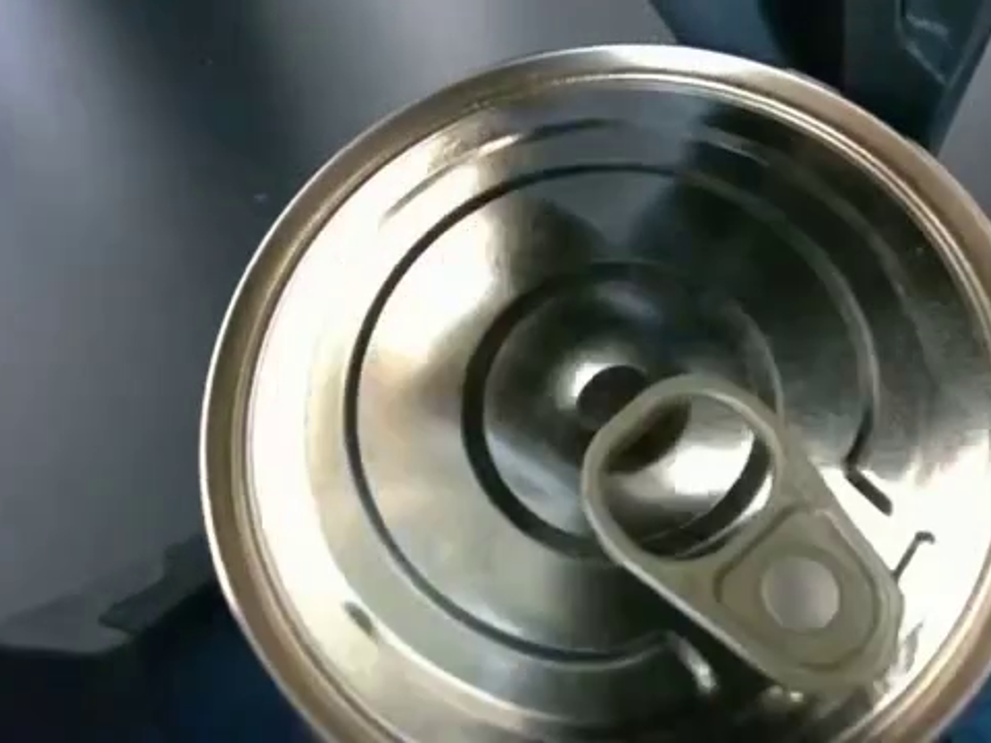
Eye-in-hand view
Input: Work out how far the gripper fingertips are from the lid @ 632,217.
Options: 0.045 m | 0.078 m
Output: 0.045 m
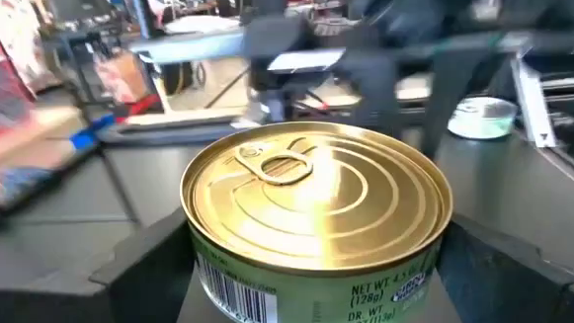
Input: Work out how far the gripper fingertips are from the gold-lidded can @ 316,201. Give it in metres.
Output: 0.015 m.
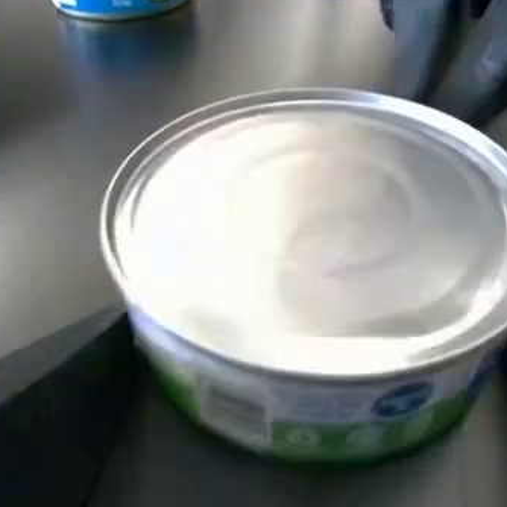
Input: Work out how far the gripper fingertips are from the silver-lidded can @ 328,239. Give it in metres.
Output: 0.030 m.
